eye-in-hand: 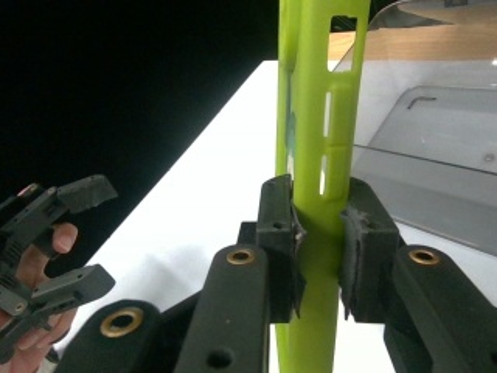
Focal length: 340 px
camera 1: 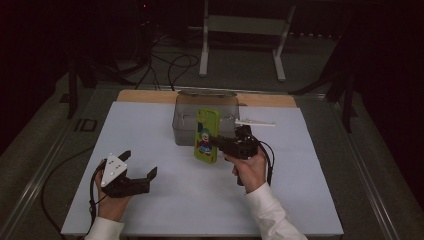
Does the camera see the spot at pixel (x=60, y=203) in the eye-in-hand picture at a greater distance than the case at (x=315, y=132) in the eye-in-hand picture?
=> yep
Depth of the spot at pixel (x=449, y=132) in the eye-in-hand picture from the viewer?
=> 29.8 cm.
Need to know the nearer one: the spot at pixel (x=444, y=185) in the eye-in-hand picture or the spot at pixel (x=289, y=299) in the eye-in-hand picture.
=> That's the spot at pixel (x=289, y=299) in the eye-in-hand picture.
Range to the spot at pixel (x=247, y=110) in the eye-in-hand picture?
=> 51.1 cm or so.
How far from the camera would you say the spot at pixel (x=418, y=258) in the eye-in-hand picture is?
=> Roughly 7.1 cm from the viewpoint.
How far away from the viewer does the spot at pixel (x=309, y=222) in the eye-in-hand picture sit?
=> Its depth is about 8.9 cm.
